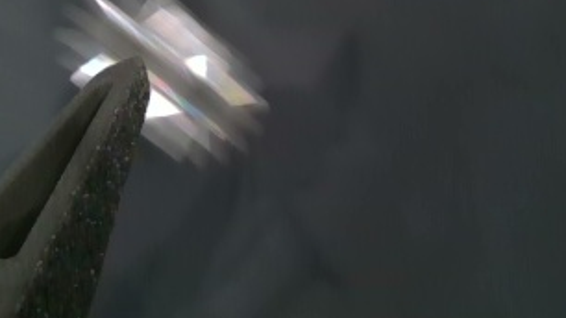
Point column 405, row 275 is 0.000 m above the table.
